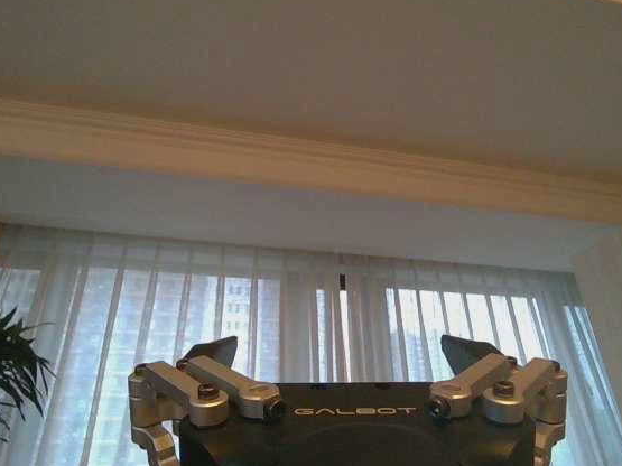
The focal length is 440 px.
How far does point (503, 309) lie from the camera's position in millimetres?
2881

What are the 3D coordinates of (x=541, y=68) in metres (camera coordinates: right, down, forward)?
(0.857, -0.610, 1.631)

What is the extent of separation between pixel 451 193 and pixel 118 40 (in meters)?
1.50

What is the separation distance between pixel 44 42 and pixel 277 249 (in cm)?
158.8

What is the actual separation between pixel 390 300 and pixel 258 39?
1.79 m

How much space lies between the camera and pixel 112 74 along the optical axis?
164.9cm

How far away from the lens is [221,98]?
1.76m

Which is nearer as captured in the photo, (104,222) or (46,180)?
(46,180)

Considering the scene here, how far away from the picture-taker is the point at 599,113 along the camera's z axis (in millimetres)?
1847

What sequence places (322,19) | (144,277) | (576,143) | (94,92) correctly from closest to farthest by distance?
(322,19) < (94,92) < (576,143) < (144,277)

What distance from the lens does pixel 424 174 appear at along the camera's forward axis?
2.08 meters

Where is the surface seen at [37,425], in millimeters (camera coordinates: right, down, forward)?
(-1276, 897, 2037)

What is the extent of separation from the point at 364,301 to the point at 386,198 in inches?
36.11

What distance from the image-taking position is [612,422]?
2.64m

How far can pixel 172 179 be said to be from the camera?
1.87 metres

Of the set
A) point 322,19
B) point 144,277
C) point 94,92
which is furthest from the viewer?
point 144,277

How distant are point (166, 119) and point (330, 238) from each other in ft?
3.33

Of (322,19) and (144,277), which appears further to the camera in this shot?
(144,277)

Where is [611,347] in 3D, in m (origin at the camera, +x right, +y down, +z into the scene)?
(1.563, 0.598, 2.246)

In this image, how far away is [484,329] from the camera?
109.65 inches

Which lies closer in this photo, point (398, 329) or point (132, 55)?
point (132, 55)

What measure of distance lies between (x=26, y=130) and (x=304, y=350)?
1687 millimetres

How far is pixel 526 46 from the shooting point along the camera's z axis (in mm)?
1543
